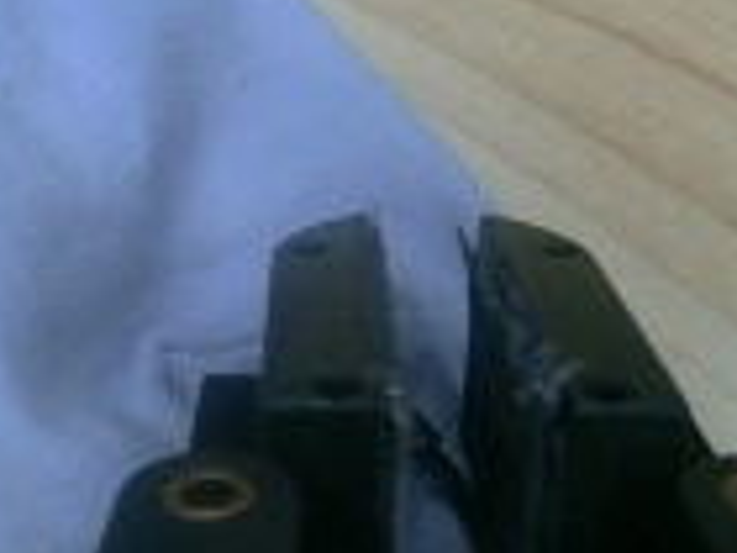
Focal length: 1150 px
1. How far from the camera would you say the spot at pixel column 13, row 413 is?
About 9.4 centimeters
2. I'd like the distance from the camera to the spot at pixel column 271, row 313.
About 8.2 centimeters
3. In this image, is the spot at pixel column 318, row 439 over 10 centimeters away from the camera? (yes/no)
No
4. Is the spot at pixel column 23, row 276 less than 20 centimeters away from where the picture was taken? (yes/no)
Yes
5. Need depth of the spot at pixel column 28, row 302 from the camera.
About 9.6 centimeters
